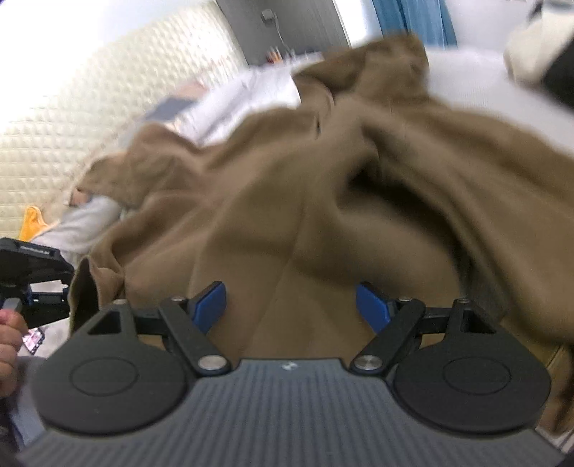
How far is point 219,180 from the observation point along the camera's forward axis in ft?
1.497

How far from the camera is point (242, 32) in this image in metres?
1.224

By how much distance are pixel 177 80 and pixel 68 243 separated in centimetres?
86.7

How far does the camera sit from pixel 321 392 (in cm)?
4.7

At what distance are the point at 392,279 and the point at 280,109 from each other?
45.2 cm

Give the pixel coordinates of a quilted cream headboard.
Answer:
[72, 108]

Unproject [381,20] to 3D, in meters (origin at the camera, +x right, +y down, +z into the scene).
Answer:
(0.750, -1.773, 1.657)

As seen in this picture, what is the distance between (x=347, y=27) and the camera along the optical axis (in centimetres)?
128.1

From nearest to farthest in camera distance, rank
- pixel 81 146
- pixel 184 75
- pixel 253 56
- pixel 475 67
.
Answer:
1. pixel 475 67
2. pixel 81 146
3. pixel 184 75
4. pixel 253 56

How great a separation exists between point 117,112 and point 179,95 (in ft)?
0.957

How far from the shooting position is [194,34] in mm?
1007

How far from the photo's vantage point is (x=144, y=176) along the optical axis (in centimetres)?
48.3

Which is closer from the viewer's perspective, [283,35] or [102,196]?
[102,196]

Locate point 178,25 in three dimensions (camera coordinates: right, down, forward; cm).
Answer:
(-56.3, -99.8, 93.3)

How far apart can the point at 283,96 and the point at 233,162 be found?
0.387m

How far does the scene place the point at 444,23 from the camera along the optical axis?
53.26 inches

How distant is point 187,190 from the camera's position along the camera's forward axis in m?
0.433

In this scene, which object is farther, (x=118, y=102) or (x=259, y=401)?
(x=118, y=102)
